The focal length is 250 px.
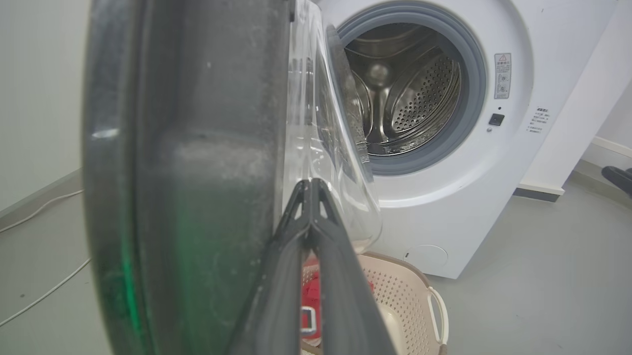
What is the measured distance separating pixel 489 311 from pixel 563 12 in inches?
28.00

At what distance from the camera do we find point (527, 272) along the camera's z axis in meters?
0.796

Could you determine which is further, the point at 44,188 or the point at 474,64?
the point at 44,188

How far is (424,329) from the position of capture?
50.4 centimetres

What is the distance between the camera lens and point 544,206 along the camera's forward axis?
1132 millimetres

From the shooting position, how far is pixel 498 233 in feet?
3.084

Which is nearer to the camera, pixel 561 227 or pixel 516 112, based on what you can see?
pixel 516 112

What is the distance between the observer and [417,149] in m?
0.571

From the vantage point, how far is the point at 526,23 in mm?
379

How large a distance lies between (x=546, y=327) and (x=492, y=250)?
269 mm

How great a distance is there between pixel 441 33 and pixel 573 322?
33.89 inches

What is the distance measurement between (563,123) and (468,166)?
2.789 feet

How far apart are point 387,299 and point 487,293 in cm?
34.2

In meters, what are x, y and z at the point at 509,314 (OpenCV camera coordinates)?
(0.533, 0.380, 0.664)

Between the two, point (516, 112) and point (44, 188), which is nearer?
point (516, 112)

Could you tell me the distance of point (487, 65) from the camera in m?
0.437

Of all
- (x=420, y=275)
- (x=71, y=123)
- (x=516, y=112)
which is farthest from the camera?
(x=71, y=123)

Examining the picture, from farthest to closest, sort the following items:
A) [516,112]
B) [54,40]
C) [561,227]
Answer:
[561,227] → [54,40] → [516,112]

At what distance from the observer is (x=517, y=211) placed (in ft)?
3.528

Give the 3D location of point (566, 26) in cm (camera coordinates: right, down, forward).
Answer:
(40.8, -24.7, 37.0)

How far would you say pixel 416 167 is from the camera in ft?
1.856

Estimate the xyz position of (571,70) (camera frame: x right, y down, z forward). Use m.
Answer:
(0.443, -0.185, 0.400)

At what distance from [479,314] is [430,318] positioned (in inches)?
11.13
